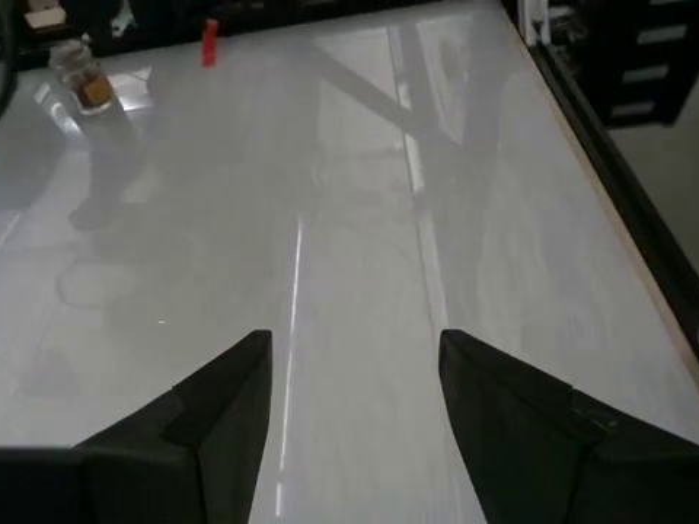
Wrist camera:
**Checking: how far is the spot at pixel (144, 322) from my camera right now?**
261 millimetres

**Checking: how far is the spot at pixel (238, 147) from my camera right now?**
359 millimetres

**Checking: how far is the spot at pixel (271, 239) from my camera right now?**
293 millimetres

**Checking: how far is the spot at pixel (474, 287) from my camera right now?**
255 millimetres

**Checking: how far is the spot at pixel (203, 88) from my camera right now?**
428 millimetres

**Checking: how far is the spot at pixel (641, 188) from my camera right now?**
288 millimetres

